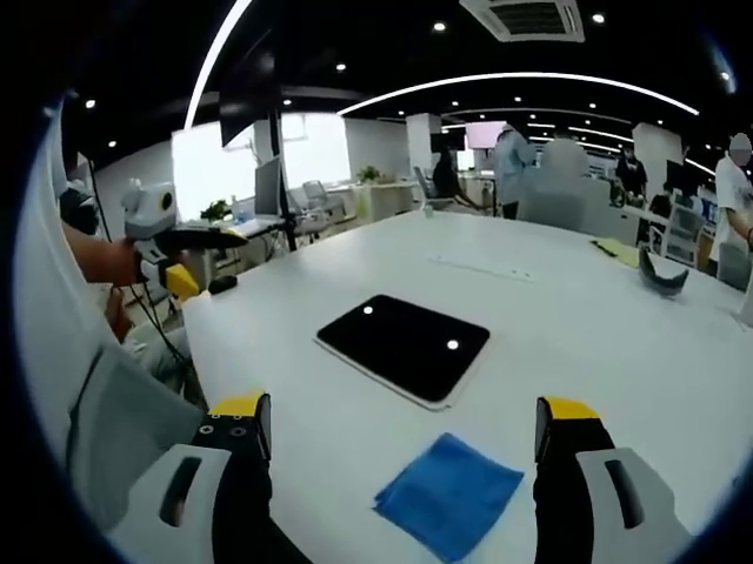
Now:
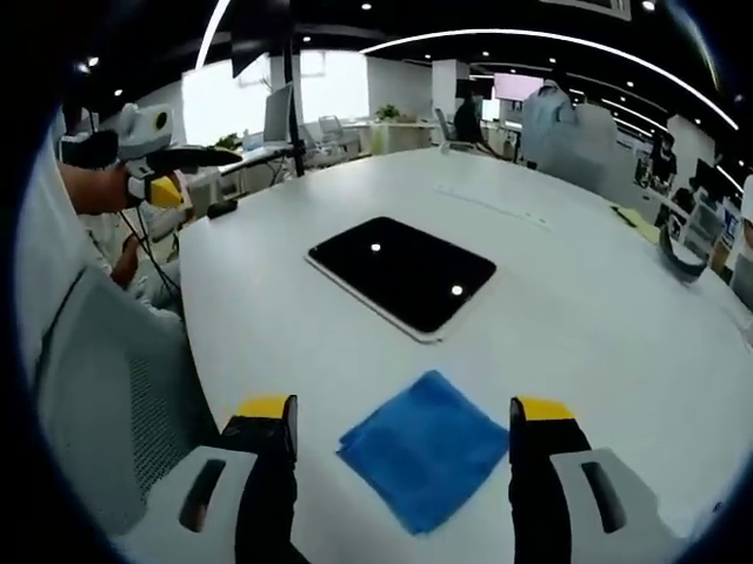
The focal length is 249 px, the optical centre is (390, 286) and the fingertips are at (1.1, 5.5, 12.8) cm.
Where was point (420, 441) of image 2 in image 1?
[444, 489]
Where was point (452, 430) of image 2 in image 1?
[470, 478]
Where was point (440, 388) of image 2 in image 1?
[455, 446]
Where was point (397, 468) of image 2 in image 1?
[427, 513]
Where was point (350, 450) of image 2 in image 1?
[385, 505]
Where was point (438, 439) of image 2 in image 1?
[459, 487]
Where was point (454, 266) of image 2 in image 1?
[453, 335]
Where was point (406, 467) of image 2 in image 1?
[435, 511]
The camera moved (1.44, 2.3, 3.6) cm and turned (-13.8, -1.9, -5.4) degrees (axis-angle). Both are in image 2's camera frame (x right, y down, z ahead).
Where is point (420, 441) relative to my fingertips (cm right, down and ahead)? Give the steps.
In image 1: (444, 489)
Lens distortion: too large to triangulate
Depth by eye ≈ 14.7 cm
Right of the camera ≈ 2.1 cm
Down from the camera ≈ 10.7 cm
From the fingertips = (right, down, depth) - fingertips = (2.1, 10.7, 14.7) - (1.1, 5.5, 12.8) = (1.0, 5.2, 1.9) cm
Would closing now pinch that exact spot? no
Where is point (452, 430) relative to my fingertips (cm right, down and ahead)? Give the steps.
In image 1: (470, 478)
Lens distortion: too large to triangulate
Depth by eye ≈ 15.2 cm
Right of the camera ≈ 4.4 cm
Down from the camera ≈ 10.3 cm
From the fingertips = (right, down, depth) - fingertips = (4.4, 10.3, 15.2) - (1.1, 5.5, 12.8) = (3.3, 4.8, 2.4) cm
Would closing now pinch that exact spot? no
